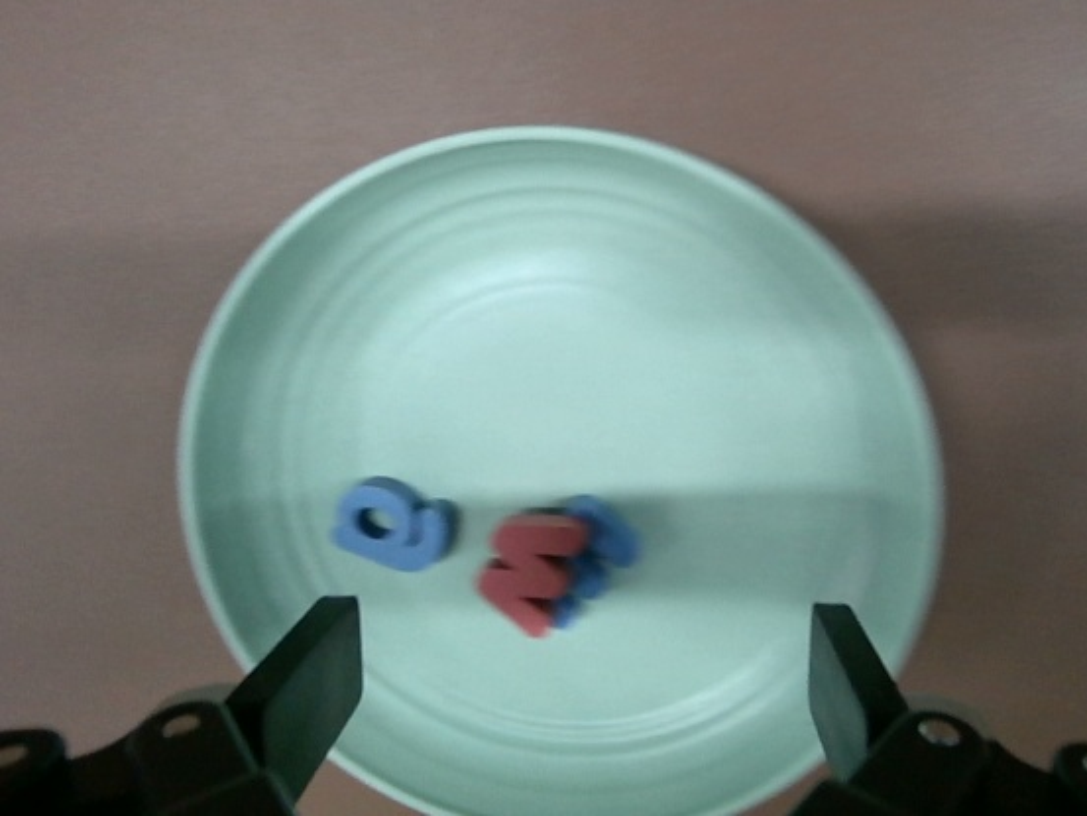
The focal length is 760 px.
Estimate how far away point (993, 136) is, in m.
0.197
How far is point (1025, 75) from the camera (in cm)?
19.3
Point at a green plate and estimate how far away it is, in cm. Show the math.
Pixel: (514, 319)
Opposite edges: (181, 471), (938, 471)
Size in the image = 938 − 181 = 757 px
Real size ≈ 19.7 cm
Distance from the camera = focal length × real size ÷ size in the image = 760 × 19.7 ÷ 757 = 19.8 cm
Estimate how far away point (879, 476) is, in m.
0.199
